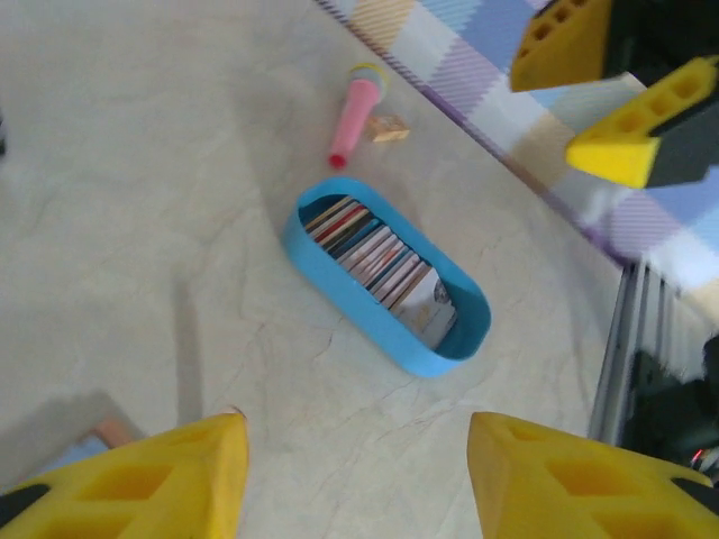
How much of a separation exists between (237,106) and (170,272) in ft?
0.73

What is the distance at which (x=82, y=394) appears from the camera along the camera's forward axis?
0.25 metres

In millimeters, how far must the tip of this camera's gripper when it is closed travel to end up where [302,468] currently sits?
212

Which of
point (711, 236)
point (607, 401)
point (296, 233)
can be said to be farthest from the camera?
point (711, 236)

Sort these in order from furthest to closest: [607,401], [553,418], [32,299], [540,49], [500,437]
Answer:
1. [607,401]
2. [553,418]
3. [32,299]
4. [540,49]
5. [500,437]

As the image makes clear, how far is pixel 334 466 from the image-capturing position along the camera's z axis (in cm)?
29.1

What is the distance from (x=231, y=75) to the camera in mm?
483

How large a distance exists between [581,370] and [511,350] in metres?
0.10

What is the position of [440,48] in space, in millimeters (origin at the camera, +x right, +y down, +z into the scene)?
(140, -353, 696)

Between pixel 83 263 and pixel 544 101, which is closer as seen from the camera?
pixel 83 263

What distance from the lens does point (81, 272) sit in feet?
0.94

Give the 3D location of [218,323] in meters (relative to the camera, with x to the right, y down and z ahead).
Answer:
(-0.095, 0.037, 0.311)

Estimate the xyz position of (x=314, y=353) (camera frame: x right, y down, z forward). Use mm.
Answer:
(-29, 62, 333)

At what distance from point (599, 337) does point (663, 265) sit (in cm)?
26.5

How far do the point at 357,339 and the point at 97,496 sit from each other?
297mm

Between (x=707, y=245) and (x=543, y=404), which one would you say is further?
(x=707, y=245)

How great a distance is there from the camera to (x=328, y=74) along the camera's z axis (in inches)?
22.81

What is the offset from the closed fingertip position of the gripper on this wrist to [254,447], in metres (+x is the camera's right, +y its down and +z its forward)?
(-0.063, 0.075, 0.182)

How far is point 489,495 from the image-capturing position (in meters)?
0.08

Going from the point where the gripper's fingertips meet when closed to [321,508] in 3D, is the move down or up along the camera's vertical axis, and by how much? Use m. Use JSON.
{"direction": "down", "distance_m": 0.113}

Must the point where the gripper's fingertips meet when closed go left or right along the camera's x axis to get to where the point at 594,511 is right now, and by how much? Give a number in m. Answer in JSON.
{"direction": "right", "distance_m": 0.031}

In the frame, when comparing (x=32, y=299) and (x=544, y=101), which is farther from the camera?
(x=544, y=101)

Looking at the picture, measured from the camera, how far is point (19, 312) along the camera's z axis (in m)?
0.26

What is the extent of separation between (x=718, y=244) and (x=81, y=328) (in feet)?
2.56

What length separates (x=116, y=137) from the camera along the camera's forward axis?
0.36 meters

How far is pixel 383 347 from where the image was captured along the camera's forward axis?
35.6 cm

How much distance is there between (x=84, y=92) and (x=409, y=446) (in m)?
0.40
